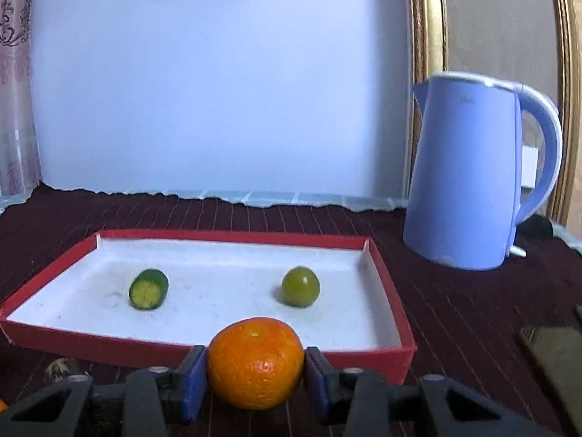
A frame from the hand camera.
**Question:** Suppose the cucumber stub is moved to where the orange at pixel column 255, row 357 now sits. Which way does it go in the image, right or left? Return JSON.
**Answer:** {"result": "right"}

**Question:** With two side-by-side cameras at this spot, which would have the bigger pixel offset between views: the cucumber stub or the orange at pixel column 255, row 357? Return JSON.
**Answer:** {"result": "the orange"}

**Question:** Scanning the image left to right, which of the orange at pixel column 255, row 357 or the cucumber stub would the arm reach last? Return JSON.
**Answer:** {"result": "the orange"}

